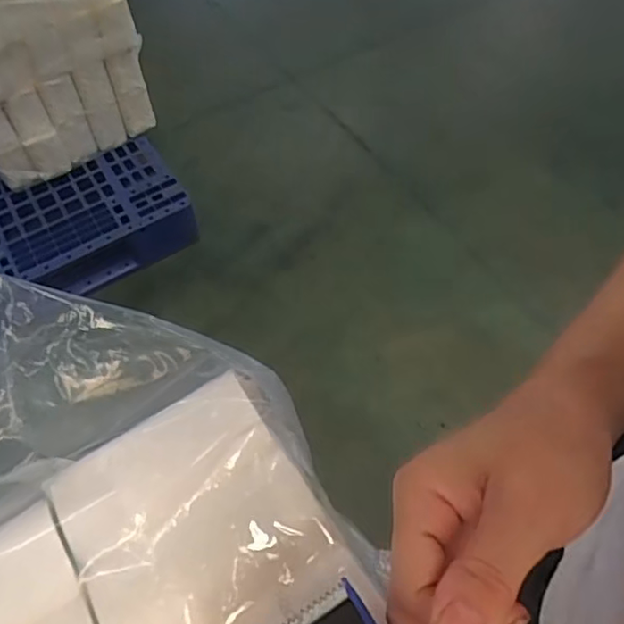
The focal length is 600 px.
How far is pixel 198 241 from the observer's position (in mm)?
1653

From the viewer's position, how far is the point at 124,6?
1.322 meters

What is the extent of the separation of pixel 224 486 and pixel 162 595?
0.063 meters

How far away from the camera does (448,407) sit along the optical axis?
1494 millimetres

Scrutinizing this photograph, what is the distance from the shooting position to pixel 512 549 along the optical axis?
21.2cm

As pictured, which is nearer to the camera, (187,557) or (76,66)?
(187,557)

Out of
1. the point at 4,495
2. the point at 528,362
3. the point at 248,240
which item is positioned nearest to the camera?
the point at 4,495

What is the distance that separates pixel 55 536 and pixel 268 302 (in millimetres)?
1213

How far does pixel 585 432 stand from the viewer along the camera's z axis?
23.1 cm

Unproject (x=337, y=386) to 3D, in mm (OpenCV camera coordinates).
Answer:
(60, 179, 1468)

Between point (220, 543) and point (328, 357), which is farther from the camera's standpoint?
point (328, 357)

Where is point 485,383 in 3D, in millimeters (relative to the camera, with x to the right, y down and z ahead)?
(422, 173, 1522)

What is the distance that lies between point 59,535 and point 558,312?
1.466m

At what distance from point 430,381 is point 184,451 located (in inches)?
48.02

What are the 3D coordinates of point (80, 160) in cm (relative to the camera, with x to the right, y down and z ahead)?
(-62.2, -40.9, 155.4)

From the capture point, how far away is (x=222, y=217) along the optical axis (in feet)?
5.562

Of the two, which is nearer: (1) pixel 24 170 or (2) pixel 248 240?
(1) pixel 24 170

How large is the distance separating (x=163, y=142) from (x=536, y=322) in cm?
124.8

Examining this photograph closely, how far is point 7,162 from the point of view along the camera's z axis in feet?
4.679

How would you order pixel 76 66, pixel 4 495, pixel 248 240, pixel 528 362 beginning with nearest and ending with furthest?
pixel 4 495, pixel 76 66, pixel 528 362, pixel 248 240

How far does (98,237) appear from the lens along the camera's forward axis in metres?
1.485

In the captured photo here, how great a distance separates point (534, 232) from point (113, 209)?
1.092 metres

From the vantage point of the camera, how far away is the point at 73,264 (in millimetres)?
1457
